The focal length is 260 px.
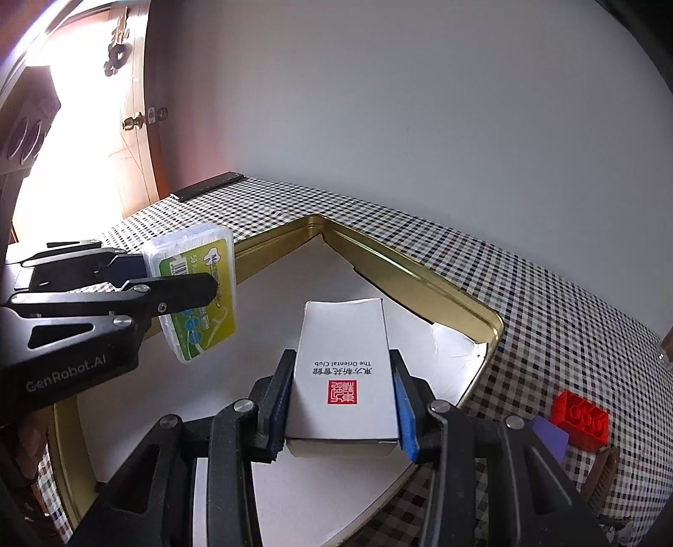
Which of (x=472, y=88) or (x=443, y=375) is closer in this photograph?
(x=443, y=375)

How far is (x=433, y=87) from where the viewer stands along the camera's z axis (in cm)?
26.3

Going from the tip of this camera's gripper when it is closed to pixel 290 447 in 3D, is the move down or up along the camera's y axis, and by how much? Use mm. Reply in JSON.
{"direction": "down", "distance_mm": 24}

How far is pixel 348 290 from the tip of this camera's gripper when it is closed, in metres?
0.103

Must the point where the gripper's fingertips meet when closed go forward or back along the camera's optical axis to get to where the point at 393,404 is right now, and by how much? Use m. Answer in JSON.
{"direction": "back", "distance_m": 0.041}

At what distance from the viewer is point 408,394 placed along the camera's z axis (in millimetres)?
83

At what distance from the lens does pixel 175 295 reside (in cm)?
12.2

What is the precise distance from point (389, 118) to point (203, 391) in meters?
0.412

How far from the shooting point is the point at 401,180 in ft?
1.241

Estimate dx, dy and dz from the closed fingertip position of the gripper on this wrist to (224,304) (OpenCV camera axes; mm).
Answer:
(-75, -27, 24)

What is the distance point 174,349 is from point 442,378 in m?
0.180

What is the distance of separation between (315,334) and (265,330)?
84 millimetres

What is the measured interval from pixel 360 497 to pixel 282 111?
570 millimetres

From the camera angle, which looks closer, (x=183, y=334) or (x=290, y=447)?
(x=290, y=447)

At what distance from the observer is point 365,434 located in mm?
80

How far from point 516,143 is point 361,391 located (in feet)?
1.184

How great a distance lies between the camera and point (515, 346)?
0.632ft

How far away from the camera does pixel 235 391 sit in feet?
0.486

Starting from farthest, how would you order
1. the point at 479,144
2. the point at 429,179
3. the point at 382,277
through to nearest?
1. the point at 429,179
2. the point at 479,144
3. the point at 382,277

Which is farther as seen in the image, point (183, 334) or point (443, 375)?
point (443, 375)

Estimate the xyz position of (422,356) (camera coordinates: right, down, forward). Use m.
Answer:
(0.061, 0.049, 0.179)

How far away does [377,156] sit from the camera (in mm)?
376

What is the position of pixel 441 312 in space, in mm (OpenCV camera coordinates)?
(78, 17, 187)

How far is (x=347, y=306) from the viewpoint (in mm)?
132

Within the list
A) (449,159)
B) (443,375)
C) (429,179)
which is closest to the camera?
(443,375)

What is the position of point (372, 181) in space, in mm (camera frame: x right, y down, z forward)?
(55, -182, 408)

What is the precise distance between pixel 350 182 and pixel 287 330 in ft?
1.085
